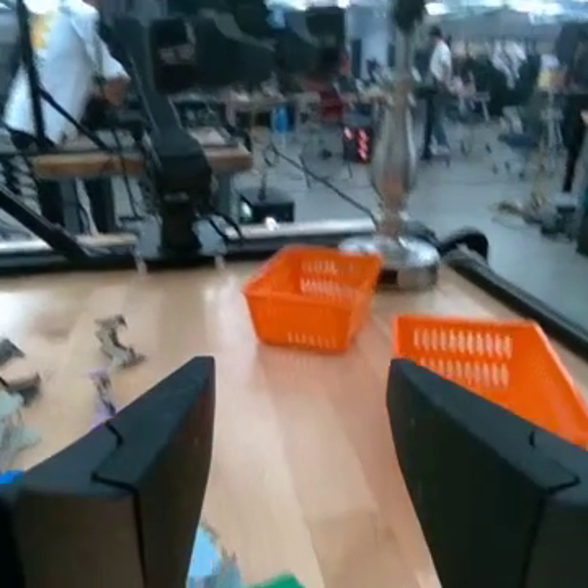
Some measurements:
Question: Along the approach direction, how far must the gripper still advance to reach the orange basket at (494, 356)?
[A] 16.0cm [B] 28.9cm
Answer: B

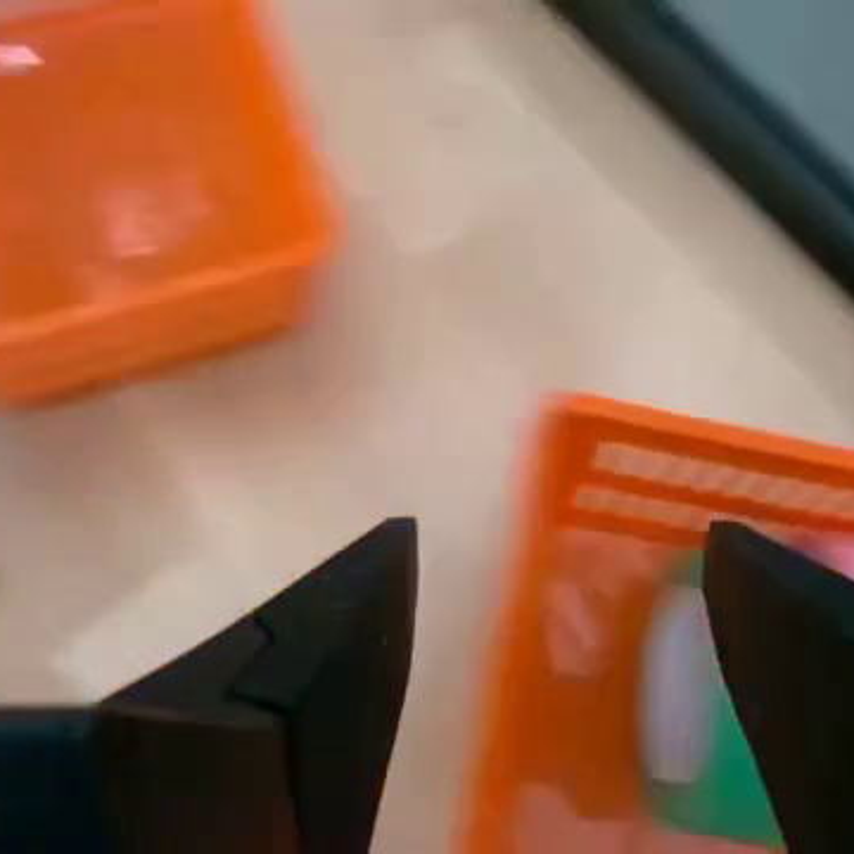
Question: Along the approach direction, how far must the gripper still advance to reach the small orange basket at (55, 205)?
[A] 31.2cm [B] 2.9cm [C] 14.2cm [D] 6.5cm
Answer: C

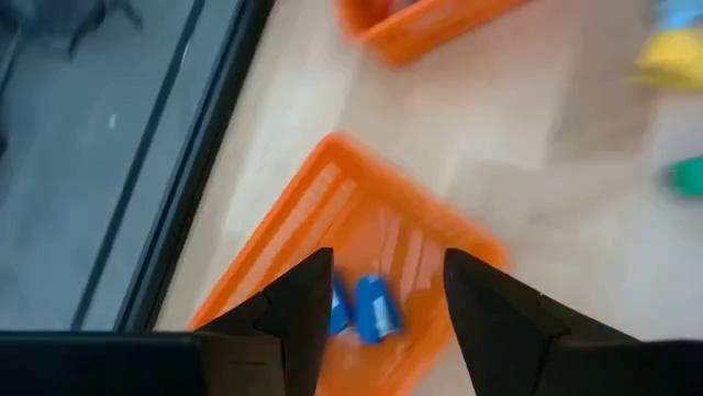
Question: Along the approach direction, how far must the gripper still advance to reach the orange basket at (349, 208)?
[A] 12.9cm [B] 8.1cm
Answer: A

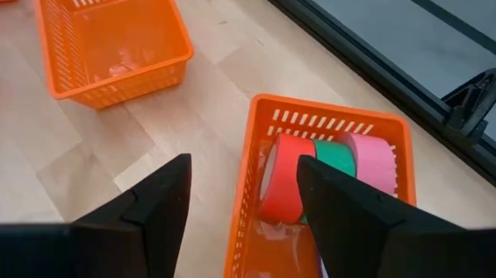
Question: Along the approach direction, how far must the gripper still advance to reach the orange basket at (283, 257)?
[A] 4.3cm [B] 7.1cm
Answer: B

